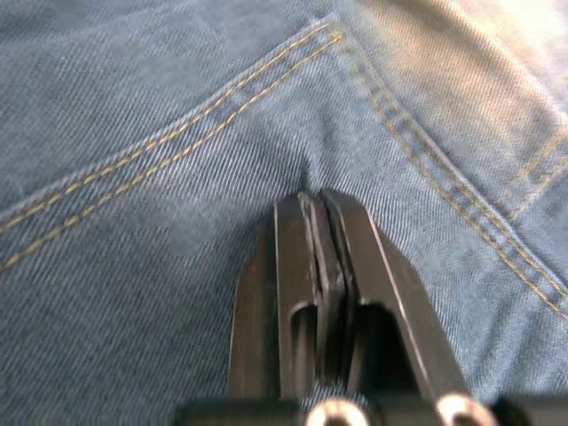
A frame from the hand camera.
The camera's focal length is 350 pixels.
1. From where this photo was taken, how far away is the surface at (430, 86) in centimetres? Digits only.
11.9
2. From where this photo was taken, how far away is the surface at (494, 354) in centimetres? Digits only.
10.1
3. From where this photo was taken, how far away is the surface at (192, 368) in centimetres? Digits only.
7.9
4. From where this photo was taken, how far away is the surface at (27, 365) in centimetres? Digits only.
6.9
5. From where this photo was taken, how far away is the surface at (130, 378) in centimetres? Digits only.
7.5
